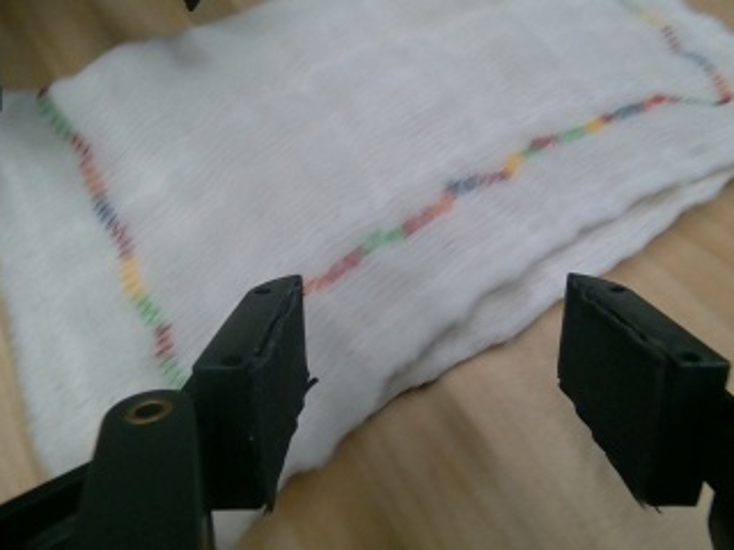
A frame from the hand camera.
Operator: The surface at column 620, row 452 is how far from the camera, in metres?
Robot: Roughly 0.076 m.
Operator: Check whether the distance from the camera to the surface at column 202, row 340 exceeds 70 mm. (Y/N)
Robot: Y.
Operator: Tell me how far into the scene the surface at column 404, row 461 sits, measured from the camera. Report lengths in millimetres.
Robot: Roughly 121 mm.
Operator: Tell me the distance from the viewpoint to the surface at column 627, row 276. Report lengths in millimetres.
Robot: Roughly 150 mm.
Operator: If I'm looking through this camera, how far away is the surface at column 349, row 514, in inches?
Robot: Roughly 4.5 in.
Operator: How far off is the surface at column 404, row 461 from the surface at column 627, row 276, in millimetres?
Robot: Roughly 89 mm.
